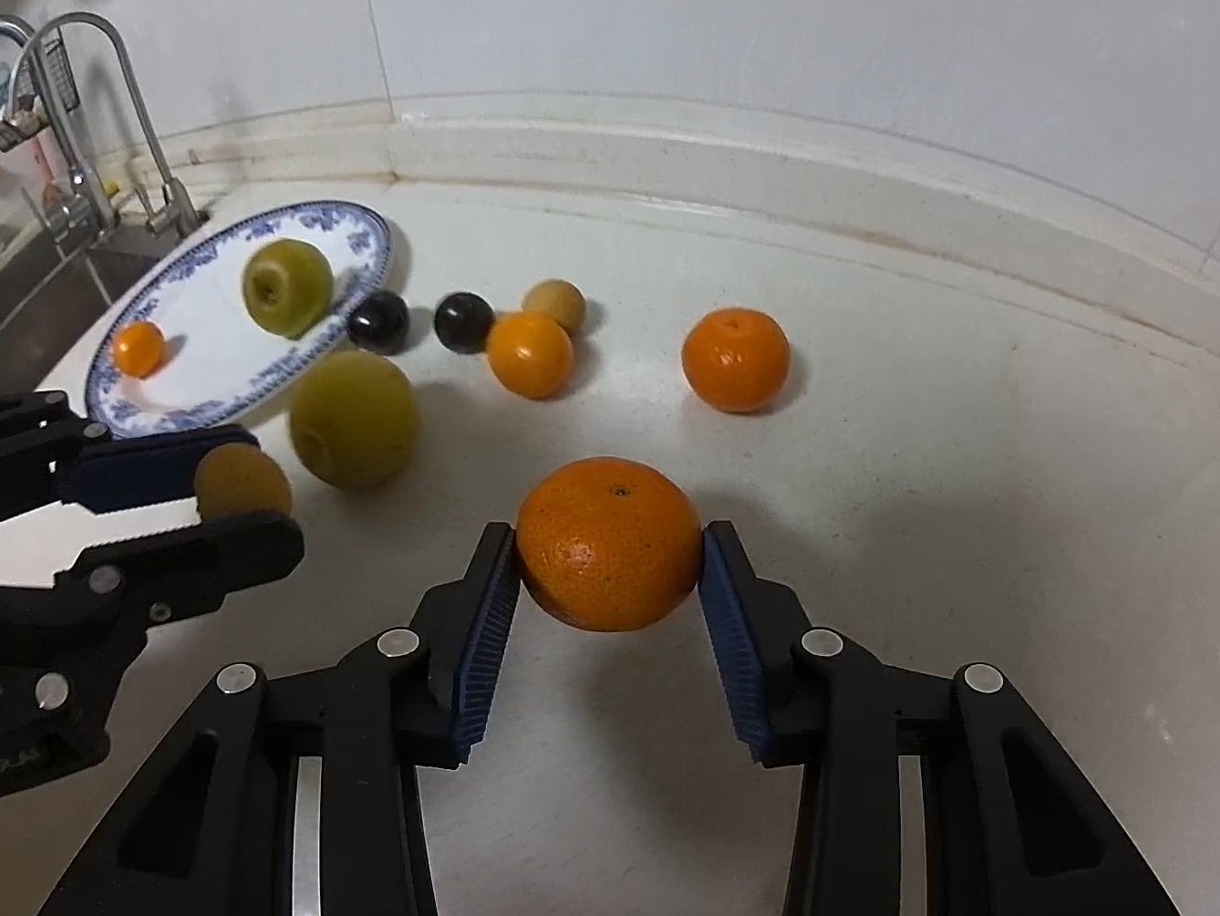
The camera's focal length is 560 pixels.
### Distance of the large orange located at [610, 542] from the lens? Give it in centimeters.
10.3 cm

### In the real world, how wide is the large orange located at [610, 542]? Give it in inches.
1.5 in

